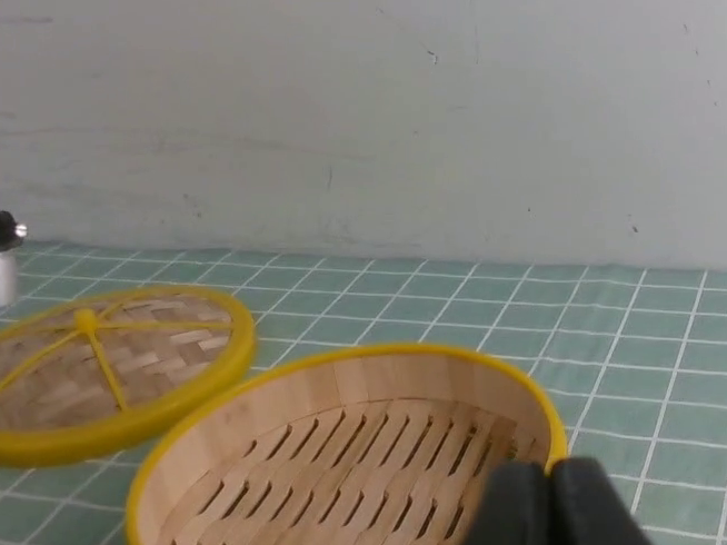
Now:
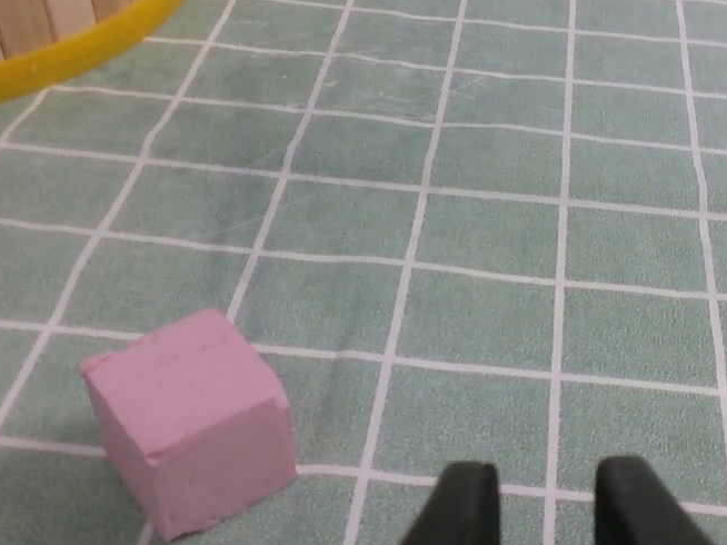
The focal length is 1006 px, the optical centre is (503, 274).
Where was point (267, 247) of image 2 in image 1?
out of view
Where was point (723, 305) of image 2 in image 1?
out of view
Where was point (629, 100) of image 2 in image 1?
out of view
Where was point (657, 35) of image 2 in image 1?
out of view
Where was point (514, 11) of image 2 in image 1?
out of view
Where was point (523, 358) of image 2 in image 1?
out of view
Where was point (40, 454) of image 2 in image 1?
out of view
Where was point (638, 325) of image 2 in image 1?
out of view
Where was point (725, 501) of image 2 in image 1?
out of view
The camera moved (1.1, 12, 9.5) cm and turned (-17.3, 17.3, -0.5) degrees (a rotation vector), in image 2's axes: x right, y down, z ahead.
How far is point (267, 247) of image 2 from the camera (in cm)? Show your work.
Match in image 1: out of view, so can't triangulate
Depth by eye ≈ 33.1 cm
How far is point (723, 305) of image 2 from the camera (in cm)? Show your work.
Match in image 1: out of view, so can't triangulate
Depth by eye ≈ 32.4 cm
